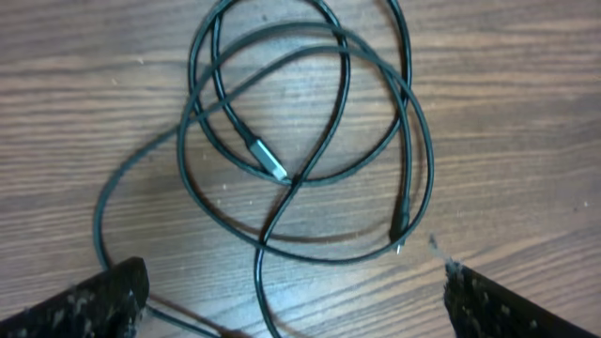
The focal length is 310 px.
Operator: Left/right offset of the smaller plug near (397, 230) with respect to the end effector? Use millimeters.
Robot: About 70mm right.
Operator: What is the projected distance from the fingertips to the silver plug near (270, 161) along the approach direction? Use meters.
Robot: About 0.102m along the axis.
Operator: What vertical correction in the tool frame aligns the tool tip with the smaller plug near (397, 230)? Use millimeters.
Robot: Move the gripper 64mm down.
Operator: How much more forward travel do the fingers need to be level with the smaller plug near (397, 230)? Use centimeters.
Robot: 10.8cm more.
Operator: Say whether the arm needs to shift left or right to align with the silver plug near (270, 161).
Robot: Easy: left.
